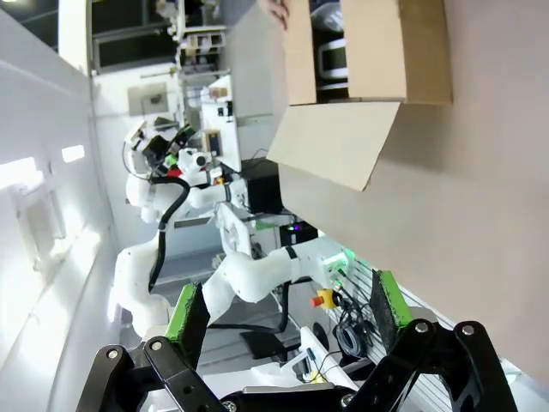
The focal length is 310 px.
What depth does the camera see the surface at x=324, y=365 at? approximately 1.06 m
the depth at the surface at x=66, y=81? approximately 3.79 m
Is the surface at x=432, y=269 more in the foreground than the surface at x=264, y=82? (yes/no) yes
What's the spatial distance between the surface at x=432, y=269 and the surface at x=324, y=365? approximately 0.75 m
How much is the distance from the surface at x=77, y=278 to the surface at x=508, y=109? approximately 4.26 m
